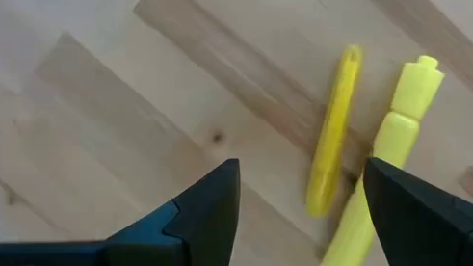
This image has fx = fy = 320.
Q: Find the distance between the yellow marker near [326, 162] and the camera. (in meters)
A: 0.158 m
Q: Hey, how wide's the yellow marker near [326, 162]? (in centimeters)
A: 1.2 cm
